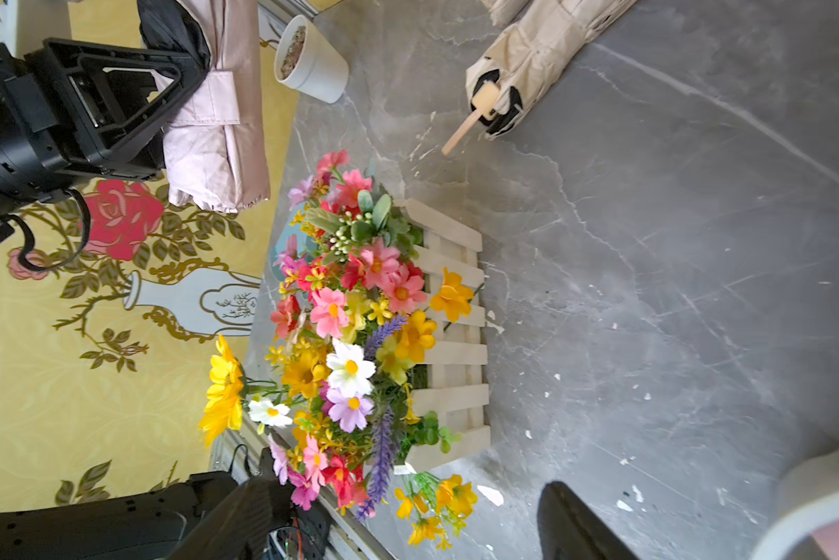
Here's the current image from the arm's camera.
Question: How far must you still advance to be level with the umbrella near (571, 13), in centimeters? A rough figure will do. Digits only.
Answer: 29

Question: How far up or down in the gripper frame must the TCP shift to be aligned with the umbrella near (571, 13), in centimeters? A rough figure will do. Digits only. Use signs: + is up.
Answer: +15

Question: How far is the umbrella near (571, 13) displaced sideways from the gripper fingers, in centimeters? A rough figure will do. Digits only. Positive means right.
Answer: +14

